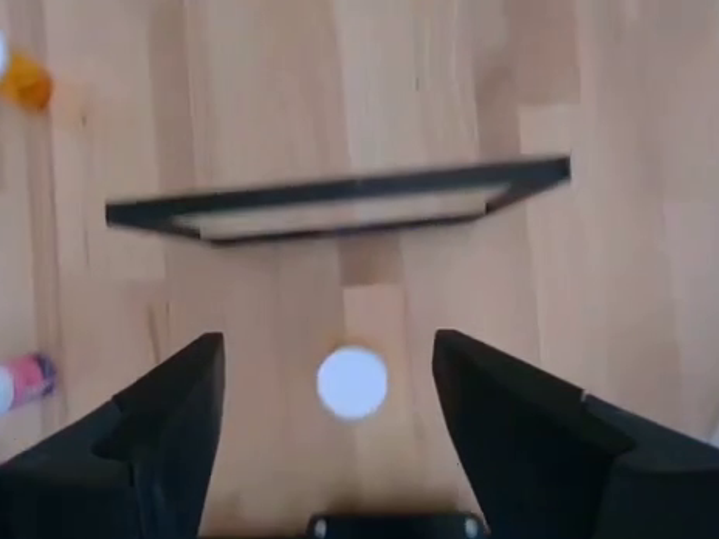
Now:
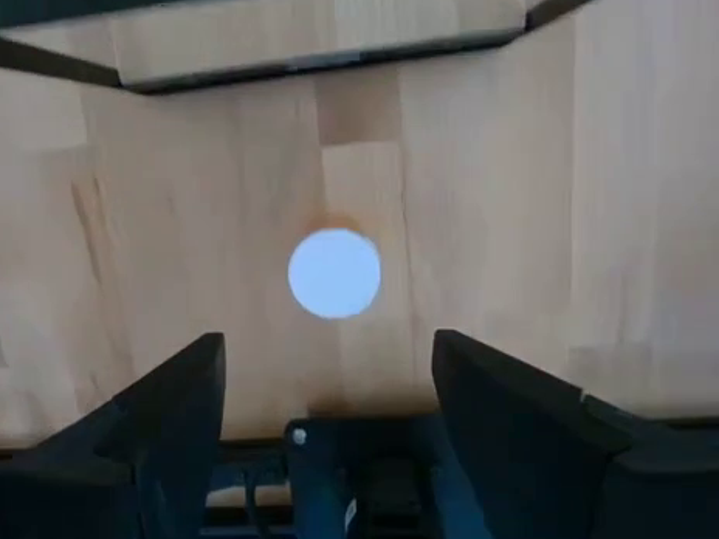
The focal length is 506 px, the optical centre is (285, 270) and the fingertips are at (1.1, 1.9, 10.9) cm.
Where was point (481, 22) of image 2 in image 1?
[454, 207]
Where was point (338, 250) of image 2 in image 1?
[355, 363]
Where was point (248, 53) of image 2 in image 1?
[292, 220]
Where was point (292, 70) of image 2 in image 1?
[320, 232]
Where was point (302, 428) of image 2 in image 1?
[323, 520]
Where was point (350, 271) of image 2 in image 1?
[364, 379]
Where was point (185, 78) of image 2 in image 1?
[245, 235]
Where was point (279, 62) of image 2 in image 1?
[313, 227]
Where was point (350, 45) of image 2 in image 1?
[364, 217]
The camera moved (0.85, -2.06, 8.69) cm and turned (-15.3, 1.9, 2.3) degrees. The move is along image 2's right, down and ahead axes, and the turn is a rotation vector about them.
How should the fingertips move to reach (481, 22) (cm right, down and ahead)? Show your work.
Match in image 1: (454, 207)
Lens distortion: small
Corrected for the turn = (454, 207) rotated by (15.3, -1.9, -2.3) degrees = (442, 56)
Parallax in x = 442 − 481 = -39 px
Pixels from centre = 442 − 285 = 157 px
Depth = (focal length × move right − pixels from centre × move ahead) / parallax = (506 × 0.85 − 157 × 8.69) / (-39) = (430.1 − 1364.33) / (-39) = -934.23 / (-39) = 24.0 cm
Right of the camera ≈ 9.4 cm
Down from the camera ≈ -11.9 cm
From the fingertips = (right, down, depth) − fingertips = (9.4, -11.9, 24.0) − (1.1, 1.9, 10.9) = (8.3, -13.8, 13.1) cm
Would the fingertips close on that exact spot? no
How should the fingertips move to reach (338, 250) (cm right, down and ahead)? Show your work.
Match in image 1: (355, 363)
Lens distortion: small
Corrected for the turn = (355, 363) rotated by (15.3, -1.9, -2.3) degrees = (338, 224)
Parallax in y = 224 − 250 = -26 px
Pixels from centre = 224 − 270 = -46 px
Depth = (focal length × move down − pixels from centre × move ahead) / parallax = (506 × (-2.06) − (-46) × 8.69) / (-26) = (-1042.36 − (-399.74)) / (-26) = -642.62 / (-26) = 24.7 cm
Right of the camera = (x − centre x) × depth / focal length = (338 − 285) × 24.7 / 506 = 2.6 cm
Down from the camera = (y − centre y) × depth / focal length = (250 − 270) × 24.7 / 506 = -1.0 cm
From the fingertips = (right, down, depth) − fingertips = (2.6, -1.0, 24.7) − (1.1, 1.9, 10.9) = (1.5, -2.9, 13.8) cm
Would the fingertips close on that exact spot? no
